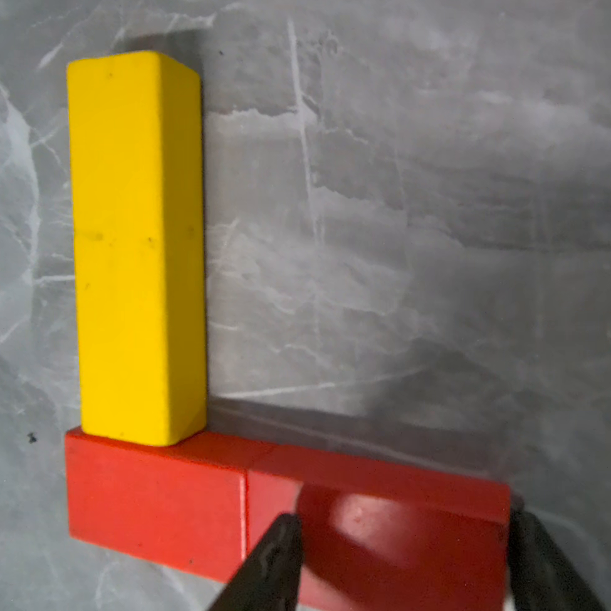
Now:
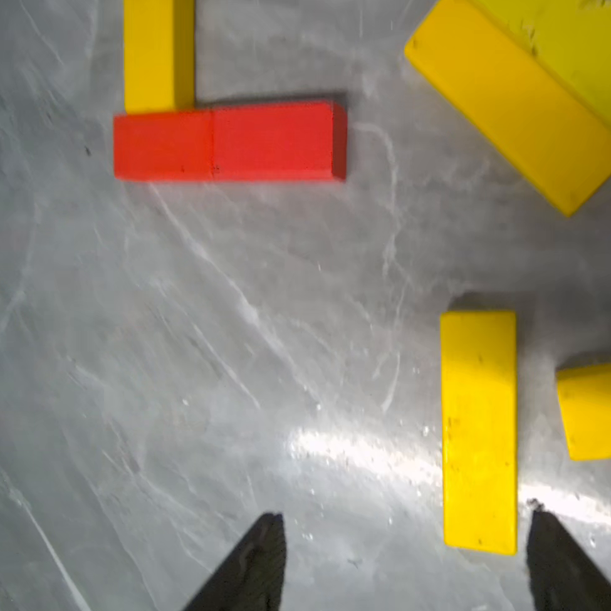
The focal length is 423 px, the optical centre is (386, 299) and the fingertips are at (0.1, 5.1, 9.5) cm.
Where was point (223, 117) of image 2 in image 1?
[266, 472]
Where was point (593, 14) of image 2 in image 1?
out of view
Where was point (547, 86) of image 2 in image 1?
out of view
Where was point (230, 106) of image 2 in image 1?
[275, 434]
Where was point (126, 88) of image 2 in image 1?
[82, 388]
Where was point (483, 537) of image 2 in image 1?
out of view
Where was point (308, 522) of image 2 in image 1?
out of view
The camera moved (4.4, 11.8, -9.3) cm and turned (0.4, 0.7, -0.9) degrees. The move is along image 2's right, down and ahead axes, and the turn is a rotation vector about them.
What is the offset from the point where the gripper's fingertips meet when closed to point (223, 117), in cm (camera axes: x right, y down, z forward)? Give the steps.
Same point in image 1: (266, 472)
Lens distortion: small
Without the rotation = (266, 472) rotated by (-0.4, -0.7, 0.9) degrees = (257, 474)
Shift in y = 474 - 117 = 357 px
Pixels from centre = 474 - 299 = 175 px
Depth = (focal length * move down - pixels from centre * move ahead) / shift = (423 * 11.8 - 175 * (-9.3)) / 357 = (4991.4 - (-1627.5)) / 357 = 6618.9 / 357 = 18.5 cm
Right of the camera: about -7.2 cm
Down from the camera: about -7.4 cm
Offset = (right, down, depth) - fingertips = (-7.2, -7.4, 18.5) - (0.1, 5.1, 9.5) = (-7.3, -12.5, 9.0) cm
Is that point where the fingertips would close? no
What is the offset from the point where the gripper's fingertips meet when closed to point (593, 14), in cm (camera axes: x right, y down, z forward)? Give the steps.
Same point in image 1: out of view, so can't triangulate
Depth by eye: about 15.0 cm
Right of the camera: about 7.3 cm
Down from the camera: about -9.4 cm
Offset = (right, down, depth) - fingertips = (7.3, -9.4, 15.0) - (0.1, 5.1, 9.5) = (7.2, -14.5, 5.5) cm
Is that point where the fingertips would close? no
